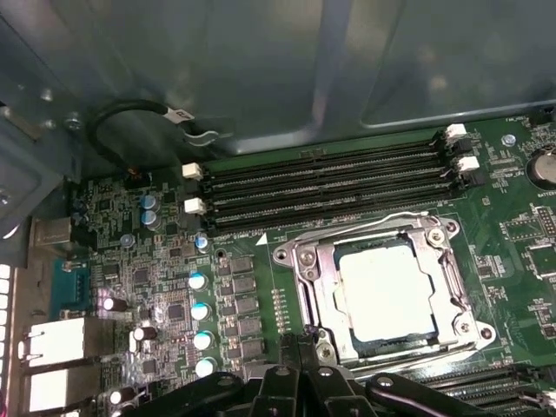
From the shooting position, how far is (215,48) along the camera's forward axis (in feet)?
0.435

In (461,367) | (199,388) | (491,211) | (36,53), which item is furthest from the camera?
(491,211)

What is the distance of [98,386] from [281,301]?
3.81 inches

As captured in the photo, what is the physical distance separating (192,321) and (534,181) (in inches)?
8.14

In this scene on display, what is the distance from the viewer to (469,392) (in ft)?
0.530

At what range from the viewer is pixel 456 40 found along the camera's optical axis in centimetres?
14.6

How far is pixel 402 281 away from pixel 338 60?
4.33 inches

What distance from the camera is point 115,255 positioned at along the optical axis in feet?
0.613

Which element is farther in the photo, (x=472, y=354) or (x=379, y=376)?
(x=472, y=354)

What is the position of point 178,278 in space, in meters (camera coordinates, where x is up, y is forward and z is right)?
(-0.035, 0.183, -0.052)

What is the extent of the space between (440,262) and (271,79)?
4.93 inches

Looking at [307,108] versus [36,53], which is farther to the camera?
[307,108]

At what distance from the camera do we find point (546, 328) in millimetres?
172

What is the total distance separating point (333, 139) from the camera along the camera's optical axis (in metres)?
0.207

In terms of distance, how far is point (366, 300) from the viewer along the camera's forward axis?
0.170 metres

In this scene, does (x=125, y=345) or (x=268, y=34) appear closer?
(x=268, y=34)

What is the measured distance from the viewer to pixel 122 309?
0.175 meters

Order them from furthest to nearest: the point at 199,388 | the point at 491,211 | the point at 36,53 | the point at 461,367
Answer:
the point at 491,211 > the point at 461,367 > the point at 36,53 > the point at 199,388

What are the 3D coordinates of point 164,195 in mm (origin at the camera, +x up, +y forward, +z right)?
(10, 198, -64)

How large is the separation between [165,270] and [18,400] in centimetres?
7.8

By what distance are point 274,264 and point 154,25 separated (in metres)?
0.121

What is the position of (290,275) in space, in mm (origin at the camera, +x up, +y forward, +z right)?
(-33, 182, 7)

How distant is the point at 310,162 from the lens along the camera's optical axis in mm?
199
